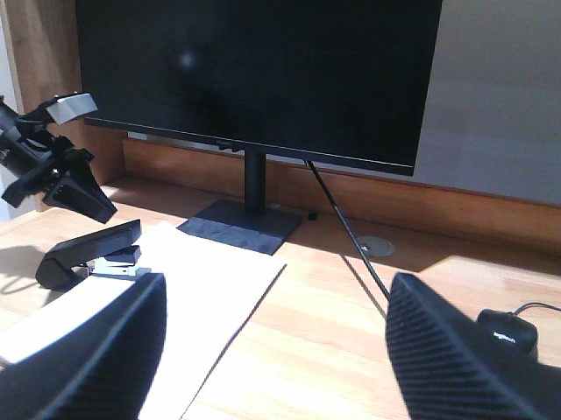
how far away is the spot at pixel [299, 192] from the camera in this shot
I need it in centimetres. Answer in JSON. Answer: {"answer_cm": 80.2}
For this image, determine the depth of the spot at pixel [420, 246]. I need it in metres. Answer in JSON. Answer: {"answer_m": 0.692}
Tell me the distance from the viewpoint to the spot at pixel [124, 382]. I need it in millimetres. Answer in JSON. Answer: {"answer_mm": 89}
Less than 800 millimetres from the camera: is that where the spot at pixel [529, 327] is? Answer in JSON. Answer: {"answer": true}
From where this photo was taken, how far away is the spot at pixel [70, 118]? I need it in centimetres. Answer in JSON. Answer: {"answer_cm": 47.7}
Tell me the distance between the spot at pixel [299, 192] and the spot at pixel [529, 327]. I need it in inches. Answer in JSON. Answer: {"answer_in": 17.0}
